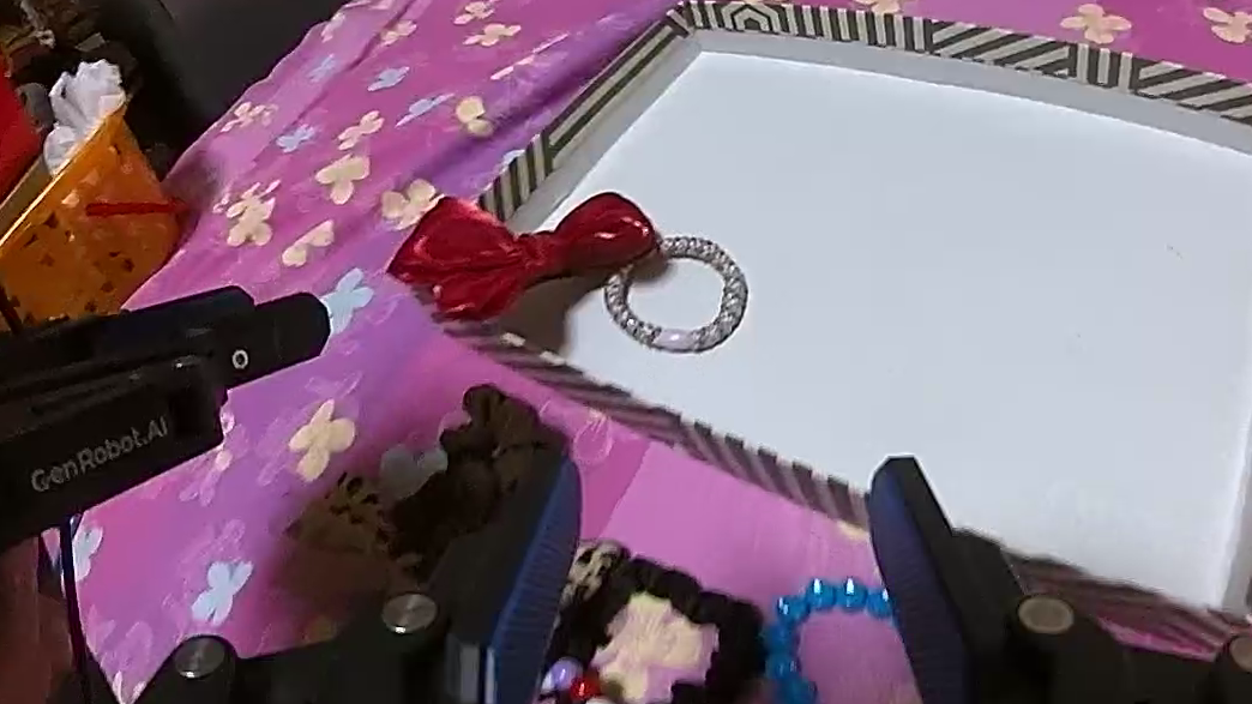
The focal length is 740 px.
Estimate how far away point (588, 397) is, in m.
0.255
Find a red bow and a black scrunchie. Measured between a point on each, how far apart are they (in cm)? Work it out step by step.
Red bow: pixel (474, 266), depth ~ 27.8 cm
Black scrunchie: pixel (734, 672), depth ~ 18.7 cm
Offset in the image plane ~ 15.4 cm
Depth offset = 27.8 - 18.7 = 9.1 cm
Total distance = sqrt(offset in the image plane**2 + depth offset**2) = sqrt(15.4**2 + 9.1**2) = 17.9 cm
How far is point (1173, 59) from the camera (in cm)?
32.5
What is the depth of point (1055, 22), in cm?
36.7
